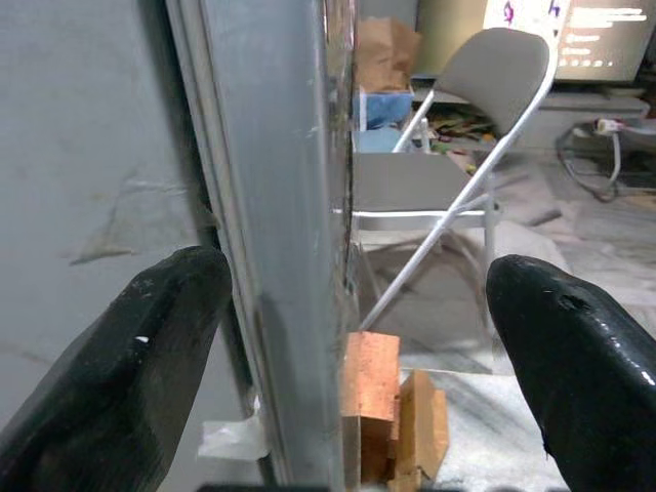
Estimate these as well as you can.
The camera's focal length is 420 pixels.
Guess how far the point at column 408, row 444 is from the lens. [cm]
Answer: 80.8 centimeters
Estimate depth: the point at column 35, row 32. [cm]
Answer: 10.4 centimeters
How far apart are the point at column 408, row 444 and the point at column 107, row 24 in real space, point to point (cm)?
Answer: 85.7 centimeters
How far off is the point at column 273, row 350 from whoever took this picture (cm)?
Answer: 17.5 centimeters
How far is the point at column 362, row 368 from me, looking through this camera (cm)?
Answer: 80.9 centimeters
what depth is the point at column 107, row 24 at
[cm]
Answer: 10.7 centimeters
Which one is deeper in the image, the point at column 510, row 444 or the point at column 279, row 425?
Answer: The point at column 510, row 444
